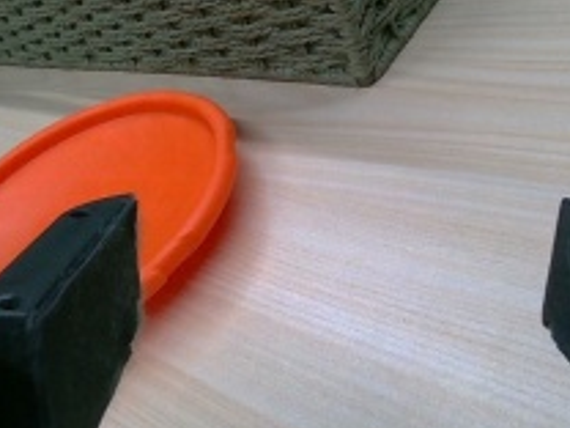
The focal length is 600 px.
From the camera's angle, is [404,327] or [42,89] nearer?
[404,327]

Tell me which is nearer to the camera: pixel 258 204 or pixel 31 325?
pixel 31 325

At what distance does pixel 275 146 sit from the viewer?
0.833 feet

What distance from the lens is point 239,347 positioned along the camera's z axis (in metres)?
0.190

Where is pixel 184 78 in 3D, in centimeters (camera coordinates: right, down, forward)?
(-5.6, -7.6, 32.8)

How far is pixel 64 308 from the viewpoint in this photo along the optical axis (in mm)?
71

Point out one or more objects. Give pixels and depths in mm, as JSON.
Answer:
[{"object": "plate", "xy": [105, 157], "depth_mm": 284}]

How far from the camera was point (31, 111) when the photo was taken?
0.379 metres

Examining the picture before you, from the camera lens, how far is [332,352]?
176mm

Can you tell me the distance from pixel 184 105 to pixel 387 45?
95 mm

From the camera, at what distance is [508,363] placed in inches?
6.08

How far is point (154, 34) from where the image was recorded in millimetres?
319

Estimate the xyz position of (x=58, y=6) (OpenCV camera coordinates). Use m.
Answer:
(-0.137, -0.125, 0.353)

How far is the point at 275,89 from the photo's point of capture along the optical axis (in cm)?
28.6

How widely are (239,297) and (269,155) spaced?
7.3 cm

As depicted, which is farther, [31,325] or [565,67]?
[565,67]

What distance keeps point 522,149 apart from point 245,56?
0.466 feet

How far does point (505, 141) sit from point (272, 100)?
0.114m
